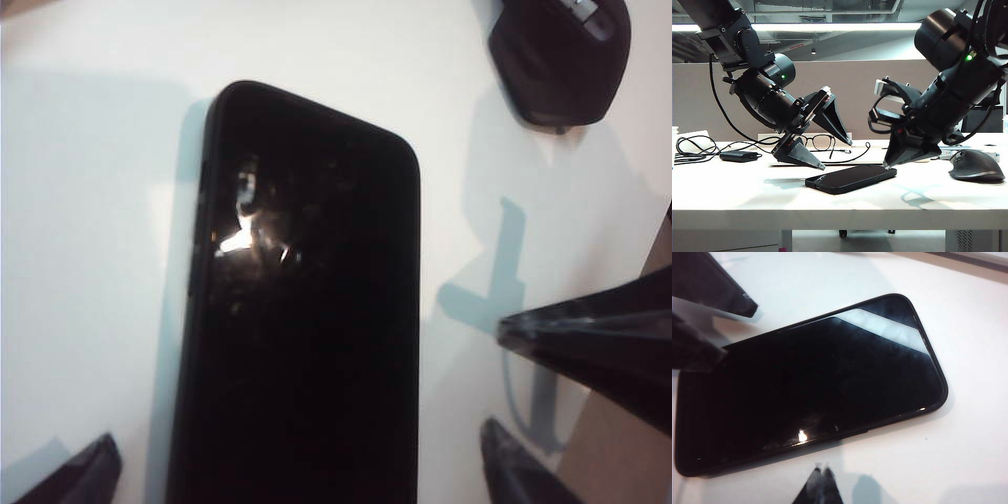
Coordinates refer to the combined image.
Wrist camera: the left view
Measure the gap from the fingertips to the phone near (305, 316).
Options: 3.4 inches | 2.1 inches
2.1 inches
